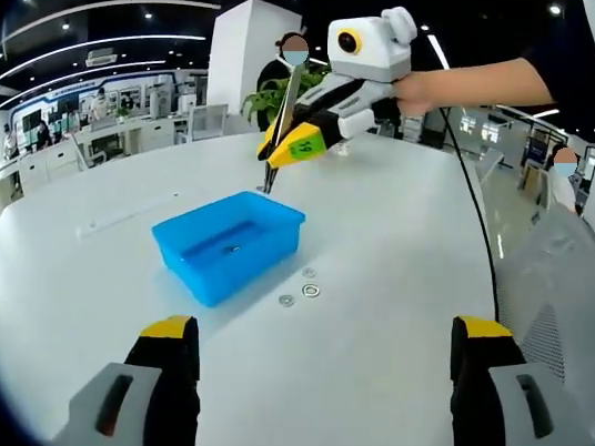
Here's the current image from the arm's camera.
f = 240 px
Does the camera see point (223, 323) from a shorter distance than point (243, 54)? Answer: Yes
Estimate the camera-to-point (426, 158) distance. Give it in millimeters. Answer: ~1075 millimeters
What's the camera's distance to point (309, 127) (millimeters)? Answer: ~179 millimeters
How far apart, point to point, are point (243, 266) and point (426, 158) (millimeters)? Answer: ~1180 millimeters
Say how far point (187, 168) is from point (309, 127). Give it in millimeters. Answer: ~575 millimeters
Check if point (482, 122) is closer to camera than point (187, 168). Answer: No
